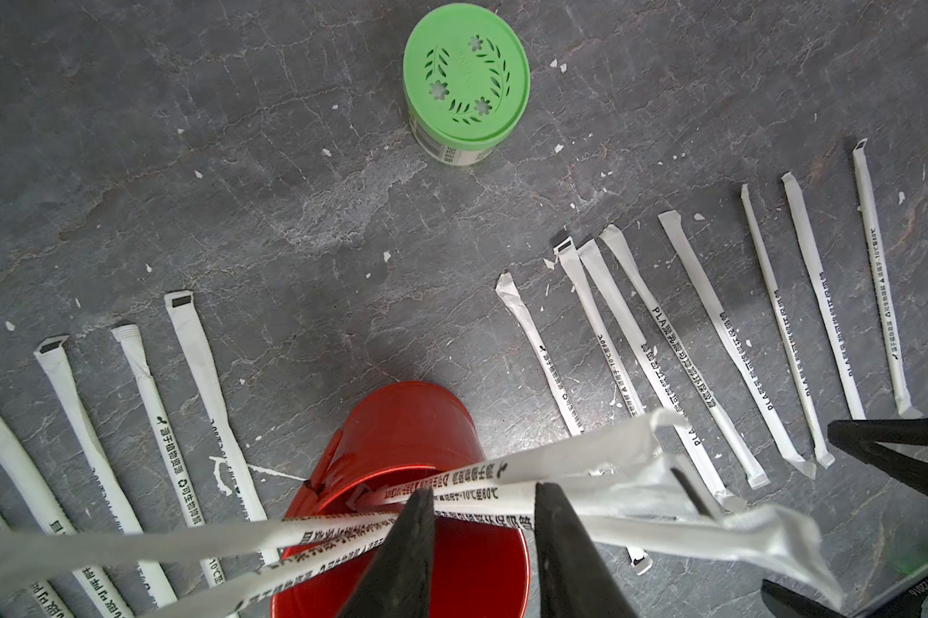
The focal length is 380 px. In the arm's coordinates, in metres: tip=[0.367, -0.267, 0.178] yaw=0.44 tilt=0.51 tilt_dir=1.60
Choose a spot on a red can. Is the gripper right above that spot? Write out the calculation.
Red can: at (414, 426)
Going straight down, the gripper lands at: (434, 382)
Error right in the picture ≈ -0.016 m
Error up in the picture ≈ -0.005 m
Picture right, in the arm's axes = (cos(yaw), sin(yaw)) = (cos(0.44), sin(0.44)) = (0.905, 0.426)
Picture up, in the arm's axes = (-sin(yaw), cos(yaw)) = (-0.426, 0.905)
Move = error right × picture right + error up × picture up = -0.016 × (0.905, 0.426) + (-0.005) × (-0.426, 0.905) = (-0.012, -0.011) m
New position = tip + move = (0.367, -0.267) + (-0.012, -0.011) = (0.355, -0.278) m
Length of the move = √((-0.012)² + (-0.011)²) = 0.016 m
Lined up (within 0.02 m)? 0.016 < 0.02, so yes
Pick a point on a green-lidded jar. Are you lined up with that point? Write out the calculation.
Green-lidded jar: at (466, 86)
Going straight down, the gripper lands at: (434, 382)
Error right in the picture ≈ 0.013 m
Error up in the picture ≈ 0.155 m
Picture right, in the arm's axes = (cos(yaw), sin(yaw)) = (cos(0.44), sin(0.44)) = (0.905, 0.426)
Picture up, in the arm's axes = (-sin(yaw), cos(yaw)) = (-0.426, 0.905)
Move = error right × picture right + error up × picture up = 0.013 × (0.905, 0.426) + 0.155 × (-0.426, 0.905) = (-0.054, 0.146) m
New position = tip + move = (0.367, -0.267) + (-0.054, 0.146) = (0.313, -0.121) m
Length of the move = √((-0.054)² + 0.146²) = 0.156 m
Lined up (within 0.02 m)? 0.156 ≥ 0.02, so no
